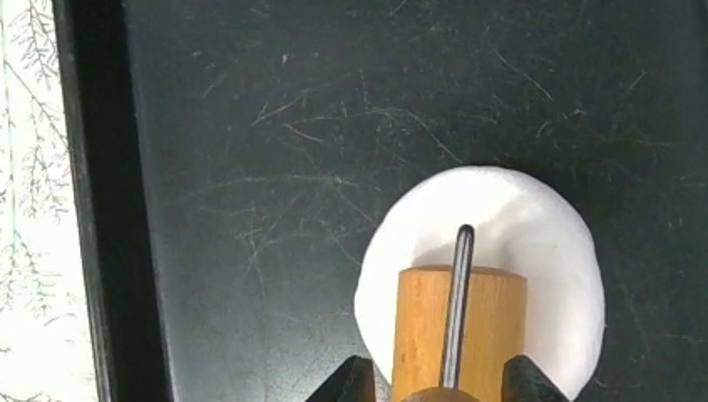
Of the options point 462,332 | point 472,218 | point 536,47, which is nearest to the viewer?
point 462,332

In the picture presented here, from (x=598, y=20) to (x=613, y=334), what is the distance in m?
0.113

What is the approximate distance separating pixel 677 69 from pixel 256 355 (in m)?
0.184

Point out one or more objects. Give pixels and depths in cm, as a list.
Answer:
- wooden roller (420, 322): 20.9 cm

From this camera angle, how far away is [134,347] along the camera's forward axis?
0.865 ft

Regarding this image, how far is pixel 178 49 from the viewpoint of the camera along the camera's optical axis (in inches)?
11.05

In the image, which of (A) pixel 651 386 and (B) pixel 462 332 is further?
(A) pixel 651 386

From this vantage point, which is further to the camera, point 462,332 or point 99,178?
point 99,178

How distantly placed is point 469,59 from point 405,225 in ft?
0.220

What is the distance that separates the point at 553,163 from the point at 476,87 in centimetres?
3.9

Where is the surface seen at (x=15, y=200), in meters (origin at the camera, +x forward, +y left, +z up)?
(0.283, 0.123, -0.001)

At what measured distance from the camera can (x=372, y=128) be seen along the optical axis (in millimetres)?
268

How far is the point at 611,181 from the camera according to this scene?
25.4cm

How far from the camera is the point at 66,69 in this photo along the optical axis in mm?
260

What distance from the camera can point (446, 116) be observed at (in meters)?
0.265

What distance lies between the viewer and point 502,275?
20.9 cm

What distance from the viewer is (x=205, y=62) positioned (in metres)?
0.279

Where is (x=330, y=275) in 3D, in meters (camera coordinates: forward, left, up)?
(0.264, 0.008, -0.027)
